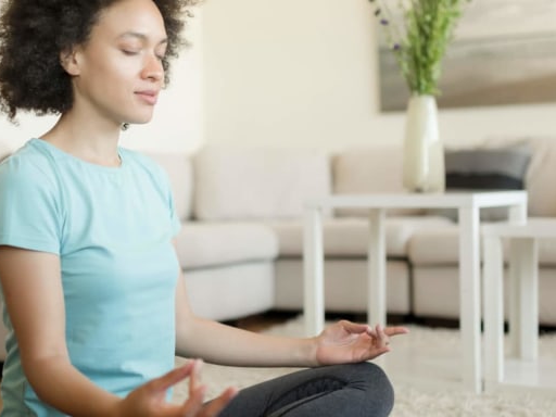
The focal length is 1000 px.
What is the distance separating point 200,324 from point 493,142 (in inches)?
131

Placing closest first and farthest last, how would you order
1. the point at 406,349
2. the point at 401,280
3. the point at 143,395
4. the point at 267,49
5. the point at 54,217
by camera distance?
1. the point at 143,395
2. the point at 54,217
3. the point at 406,349
4. the point at 401,280
5. the point at 267,49

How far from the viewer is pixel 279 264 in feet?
13.5

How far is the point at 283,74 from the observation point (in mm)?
5582

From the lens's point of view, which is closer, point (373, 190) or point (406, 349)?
point (406, 349)

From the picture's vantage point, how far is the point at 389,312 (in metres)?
3.93

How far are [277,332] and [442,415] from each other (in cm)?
139

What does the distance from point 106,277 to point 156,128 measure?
4310 mm

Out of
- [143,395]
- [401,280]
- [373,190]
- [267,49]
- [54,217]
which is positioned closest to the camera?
[143,395]

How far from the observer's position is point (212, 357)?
4.36ft

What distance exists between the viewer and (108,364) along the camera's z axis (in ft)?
3.72

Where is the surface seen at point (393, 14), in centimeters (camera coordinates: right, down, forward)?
(59, -99, 514)

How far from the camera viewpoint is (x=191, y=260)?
135 inches

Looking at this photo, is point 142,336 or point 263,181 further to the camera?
point 263,181

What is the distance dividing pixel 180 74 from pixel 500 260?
10.8ft

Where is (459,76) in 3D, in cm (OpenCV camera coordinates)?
(90, -66, 501)

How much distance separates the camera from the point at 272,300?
4122 millimetres

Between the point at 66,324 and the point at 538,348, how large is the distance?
93.7 inches

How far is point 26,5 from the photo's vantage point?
1.21 m

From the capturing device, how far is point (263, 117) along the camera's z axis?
5.66 m

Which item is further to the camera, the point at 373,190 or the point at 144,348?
the point at 373,190

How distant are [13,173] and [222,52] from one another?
4.77m

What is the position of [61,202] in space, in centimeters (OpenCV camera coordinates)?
(-24, -1, 111)
